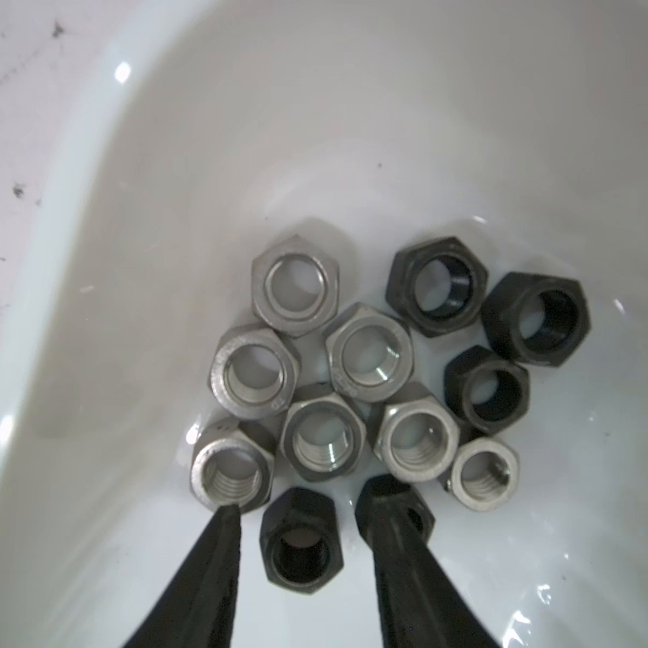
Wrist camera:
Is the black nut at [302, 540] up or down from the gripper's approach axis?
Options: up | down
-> down
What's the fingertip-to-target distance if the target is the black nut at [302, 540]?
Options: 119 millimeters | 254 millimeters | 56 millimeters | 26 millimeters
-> 26 millimeters
